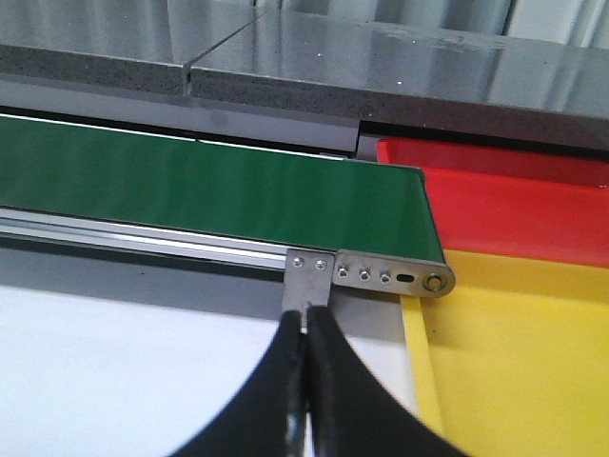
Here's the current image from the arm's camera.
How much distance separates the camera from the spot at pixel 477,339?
about 35.1 centimeters
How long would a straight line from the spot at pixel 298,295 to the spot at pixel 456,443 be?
about 13.3 centimeters
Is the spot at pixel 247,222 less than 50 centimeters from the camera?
yes
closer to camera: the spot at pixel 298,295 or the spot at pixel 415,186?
the spot at pixel 298,295
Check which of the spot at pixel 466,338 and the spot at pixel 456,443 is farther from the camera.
the spot at pixel 466,338
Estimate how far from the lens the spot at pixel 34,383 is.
about 29.0 centimeters
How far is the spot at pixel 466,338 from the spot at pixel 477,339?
about 0.8 centimeters
